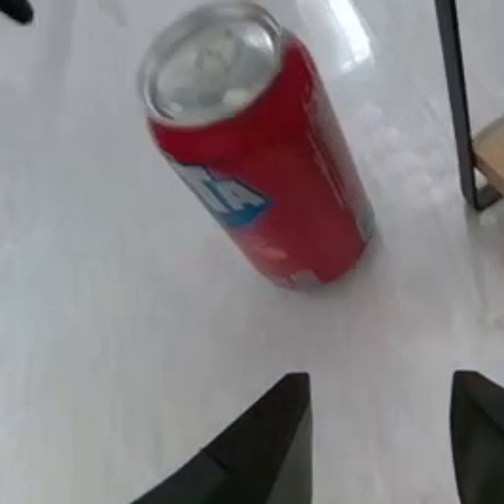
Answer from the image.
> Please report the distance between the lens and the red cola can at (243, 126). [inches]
~7.9 in
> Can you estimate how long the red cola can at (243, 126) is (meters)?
~0.124 m
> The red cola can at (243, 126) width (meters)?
~0.060 m
